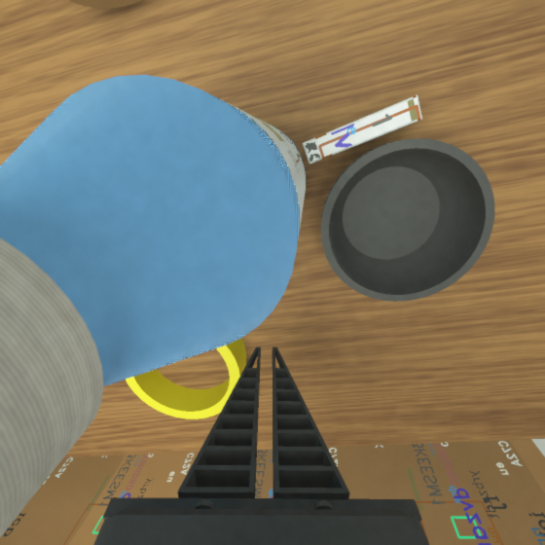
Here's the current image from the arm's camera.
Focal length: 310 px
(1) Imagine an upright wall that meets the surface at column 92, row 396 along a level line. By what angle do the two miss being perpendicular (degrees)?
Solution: 90°.
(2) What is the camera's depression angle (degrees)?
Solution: 67°.
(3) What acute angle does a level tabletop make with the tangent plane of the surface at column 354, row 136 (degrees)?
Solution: 0°.
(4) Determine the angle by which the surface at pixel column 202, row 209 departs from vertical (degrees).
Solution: 28°.
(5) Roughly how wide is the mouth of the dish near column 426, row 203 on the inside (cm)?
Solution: 7.6 centimetres.
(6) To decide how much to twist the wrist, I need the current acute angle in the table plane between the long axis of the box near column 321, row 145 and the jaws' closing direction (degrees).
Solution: 23°.
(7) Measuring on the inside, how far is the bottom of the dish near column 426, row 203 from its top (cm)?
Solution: 3.1 centimetres.
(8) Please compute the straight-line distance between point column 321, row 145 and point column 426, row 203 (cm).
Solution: 7.7 centimetres.
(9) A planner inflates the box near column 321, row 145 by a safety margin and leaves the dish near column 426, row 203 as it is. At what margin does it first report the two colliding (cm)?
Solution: 0.4 centimetres.
